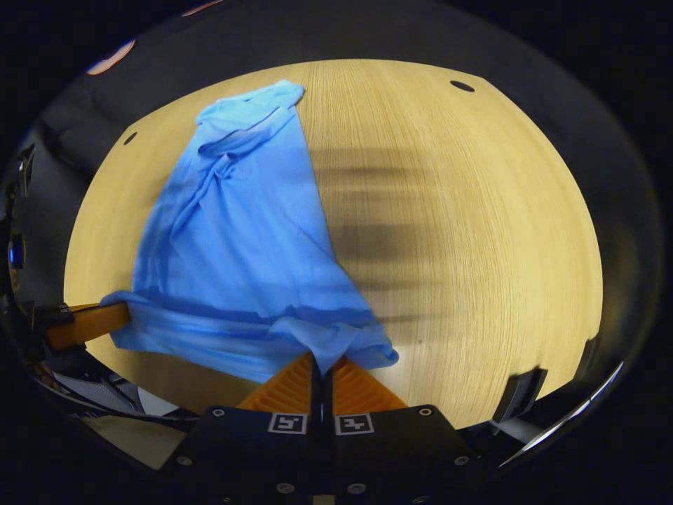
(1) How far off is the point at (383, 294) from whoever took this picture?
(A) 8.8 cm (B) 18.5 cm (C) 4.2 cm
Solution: B
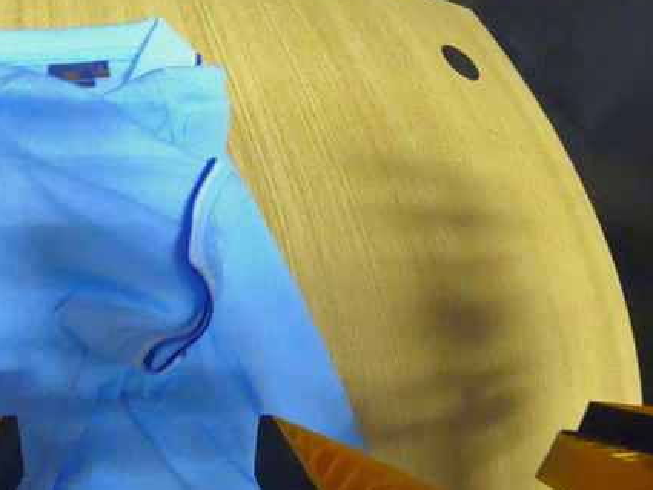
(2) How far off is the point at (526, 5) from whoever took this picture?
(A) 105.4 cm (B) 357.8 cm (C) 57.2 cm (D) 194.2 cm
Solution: C
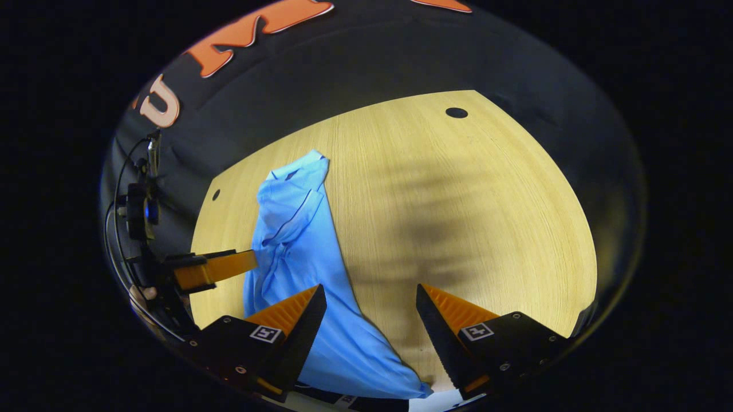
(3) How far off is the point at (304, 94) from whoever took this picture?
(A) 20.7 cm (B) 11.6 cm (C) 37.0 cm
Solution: C
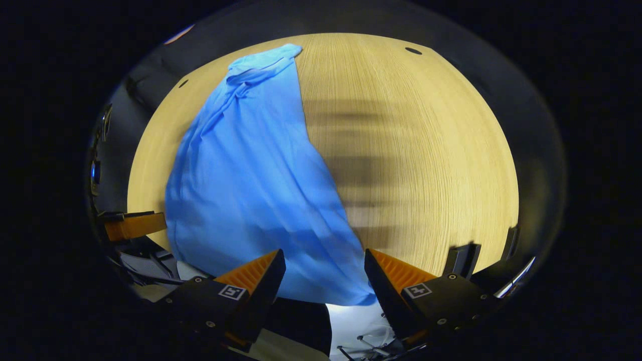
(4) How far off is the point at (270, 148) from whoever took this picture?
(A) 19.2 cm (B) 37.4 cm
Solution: A
